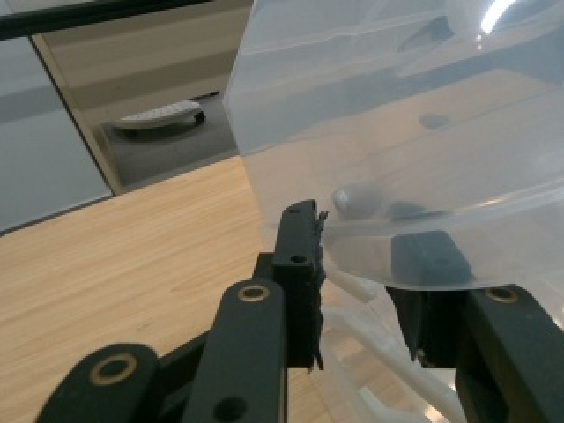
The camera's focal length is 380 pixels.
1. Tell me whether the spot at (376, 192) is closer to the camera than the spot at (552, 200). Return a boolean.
false
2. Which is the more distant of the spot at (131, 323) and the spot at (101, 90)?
The spot at (101, 90) is more distant.
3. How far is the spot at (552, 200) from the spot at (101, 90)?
Roughly 55.5 in.
